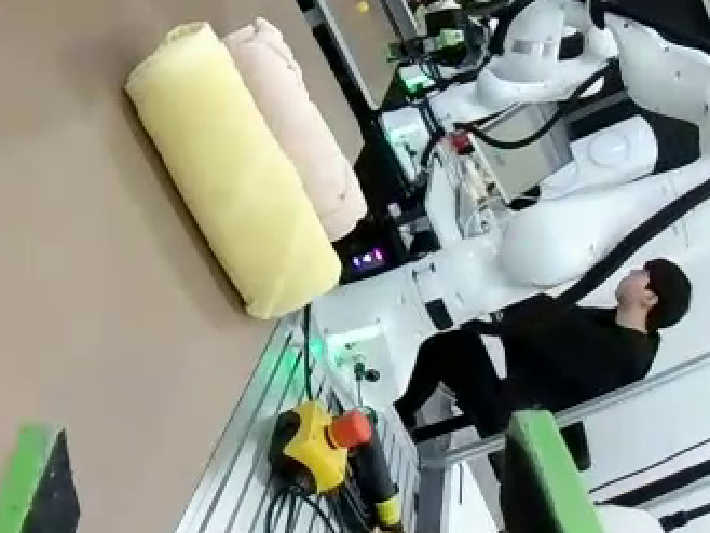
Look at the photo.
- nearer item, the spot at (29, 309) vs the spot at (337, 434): The spot at (29, 309)
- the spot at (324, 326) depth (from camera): 110 cm
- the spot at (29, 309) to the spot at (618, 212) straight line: 80 cm
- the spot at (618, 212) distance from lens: 98 cm
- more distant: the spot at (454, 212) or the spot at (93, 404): The spot at (454, 212)
